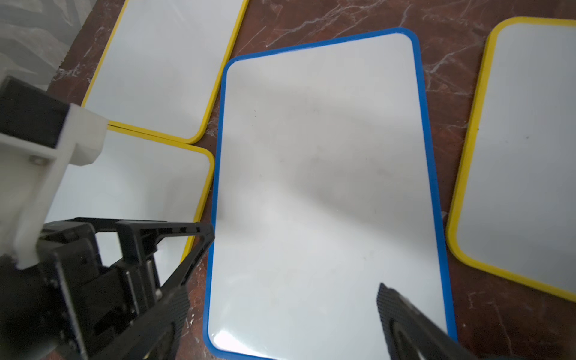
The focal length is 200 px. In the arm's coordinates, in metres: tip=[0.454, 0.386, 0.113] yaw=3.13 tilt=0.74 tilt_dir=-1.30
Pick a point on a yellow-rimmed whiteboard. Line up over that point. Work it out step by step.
Yellow-rimmed whiteboard: at (511, 231)
Spot straight below the gripper: (307, 266)
Gap right in the picture ≈ 0.160 m
Gap up in the picture ≈ 0.031 m
Picture right, in the arm's axes = (cos(yaw), sin(yaw)) = (cos(3.13), sin(3.13)) = (-1.000, 0.012)
Picture up, in the arm's axes = (-sin(yaw), cos(yaw)) = (-0.012, -1.000)
Move = gap right · picture right + gap up · picture up = 0.160 · (-1.000, 0.012) + 0.031 · (-0.012, -1.000) = (-0.160, -0.029) m
Target = tip + move = (0.454, 0.386) + (-0.160, -0.029) = (0.294, 0.357) m
Length of the move = √((-0.160)² + (-0.029)²) = 0.163 m
Already lined up (within 0.02 m)? 0.163 ≥ 0.02, so no
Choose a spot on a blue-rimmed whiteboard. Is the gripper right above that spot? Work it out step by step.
Blue-rimmed whiteboard: at (327, 218)
Spot straight below the gripper: (307, 266)
Gap right in the picture ≈ 0.020 m
Gap up in the picture ≈ 0.040 m
Picture right, in the arm's axes = (cos(yaw), sin(yaw)) = (cos(3.13), sin(3.13)) = (-1.000, 0.012)
Picture up, in the arm's axes = (-sin(yaw), cos(yaw)) = (-0.012, -1.000)
Move = gap right · picture right + gap up · picture up = 0.020 · (-1.000, 0.012) + 0.040 · (-0.012, -1.000) = (-0.020, -0.040) m
Target = tip + move = (0.454, 0.386) + (-0.020, -0.040) = (0.434, 0.346) m
Length of the move = √((-0.020)² + (-0.040)²) = 0.045 m
Lined up (within 0.02 m)? 0.045 ≥ 0.02, so no
